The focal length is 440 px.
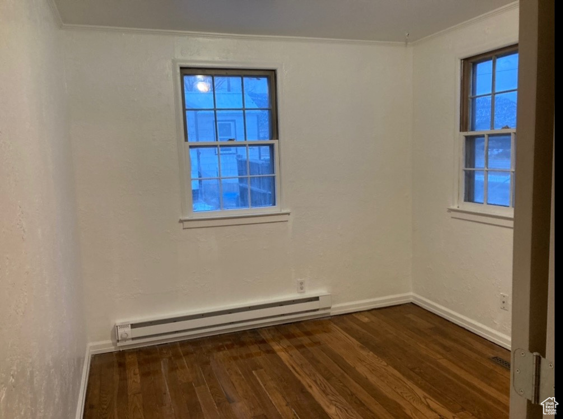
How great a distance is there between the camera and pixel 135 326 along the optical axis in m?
3.50

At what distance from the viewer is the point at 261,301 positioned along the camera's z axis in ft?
12.6

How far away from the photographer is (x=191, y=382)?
9.70ft

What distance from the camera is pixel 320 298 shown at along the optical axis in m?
3.99

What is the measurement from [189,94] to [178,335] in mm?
1983

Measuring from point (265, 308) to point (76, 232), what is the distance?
1.65 m

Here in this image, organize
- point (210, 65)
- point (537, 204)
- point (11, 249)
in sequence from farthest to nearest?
point (210, 65), point (11, 249), point (537, 204)

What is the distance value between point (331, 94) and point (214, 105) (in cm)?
104

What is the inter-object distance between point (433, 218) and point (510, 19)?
1691 mm

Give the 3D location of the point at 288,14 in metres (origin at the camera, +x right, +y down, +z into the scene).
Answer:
(0.05, -1.39, 3.13)

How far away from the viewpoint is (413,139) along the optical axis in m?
4.14

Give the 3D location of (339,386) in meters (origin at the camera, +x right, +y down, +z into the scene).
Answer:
(0.38, 1.15, 2.86)

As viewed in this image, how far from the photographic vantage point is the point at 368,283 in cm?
422

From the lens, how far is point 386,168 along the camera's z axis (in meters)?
4.12

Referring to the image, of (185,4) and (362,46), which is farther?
(362,46)

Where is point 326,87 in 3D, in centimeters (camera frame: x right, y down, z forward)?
(39, -107, 385)

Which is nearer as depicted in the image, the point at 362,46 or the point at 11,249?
the point at 11,249

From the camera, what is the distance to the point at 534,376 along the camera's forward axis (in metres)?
0.80

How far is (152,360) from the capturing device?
10.8ft

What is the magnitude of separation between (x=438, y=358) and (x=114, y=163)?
2.83 metres

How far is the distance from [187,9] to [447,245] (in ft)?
9.23

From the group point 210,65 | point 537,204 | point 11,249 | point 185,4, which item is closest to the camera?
point 537,204

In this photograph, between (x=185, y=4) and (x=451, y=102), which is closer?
(x=185, y=4)
